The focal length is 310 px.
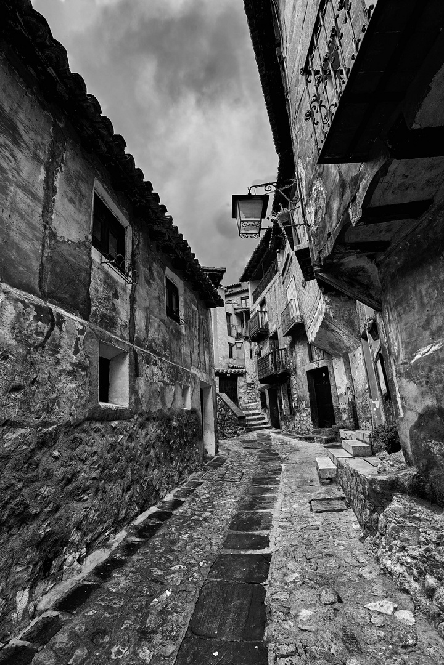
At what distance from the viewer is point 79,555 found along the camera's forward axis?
326 cm

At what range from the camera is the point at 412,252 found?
3.06 m

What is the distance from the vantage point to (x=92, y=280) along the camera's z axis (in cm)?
409

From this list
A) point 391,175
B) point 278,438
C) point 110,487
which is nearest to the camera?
point 391,175

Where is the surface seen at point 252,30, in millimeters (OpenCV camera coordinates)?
(687, -6805, 7066)

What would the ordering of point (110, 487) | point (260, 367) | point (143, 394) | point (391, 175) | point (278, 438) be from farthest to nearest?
point (260, 367), point (278, 438), point (143, 394), point (110, 487), point (391, 175)

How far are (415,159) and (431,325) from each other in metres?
1.42

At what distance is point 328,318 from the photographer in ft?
29.5

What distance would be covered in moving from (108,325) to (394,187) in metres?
3.65

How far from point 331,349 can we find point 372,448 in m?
6.77

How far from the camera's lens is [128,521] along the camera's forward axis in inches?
169

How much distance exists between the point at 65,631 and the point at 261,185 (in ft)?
21.0

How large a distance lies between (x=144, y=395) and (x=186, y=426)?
7.36 ft

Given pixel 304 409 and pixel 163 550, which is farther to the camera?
pixel 304 409

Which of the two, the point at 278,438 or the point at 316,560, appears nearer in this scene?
the point at 316,560

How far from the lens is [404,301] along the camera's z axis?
3256 millimetres

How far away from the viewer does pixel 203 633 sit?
243 cm

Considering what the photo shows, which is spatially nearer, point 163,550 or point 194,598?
point 194,598

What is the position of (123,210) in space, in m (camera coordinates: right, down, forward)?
(-1.64, -2.03, 5.25)

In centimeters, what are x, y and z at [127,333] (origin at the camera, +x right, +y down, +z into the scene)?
(-147, 1, 488)

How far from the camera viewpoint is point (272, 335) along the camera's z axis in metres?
20.4

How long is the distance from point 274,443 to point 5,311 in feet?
38.3

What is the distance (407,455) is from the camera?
128 inches
